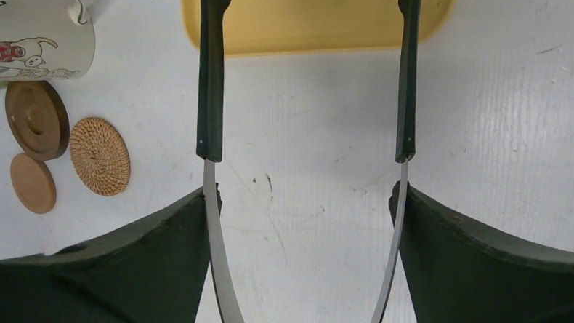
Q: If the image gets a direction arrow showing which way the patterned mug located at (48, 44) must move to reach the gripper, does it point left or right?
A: right
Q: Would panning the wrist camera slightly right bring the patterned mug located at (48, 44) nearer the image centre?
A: no
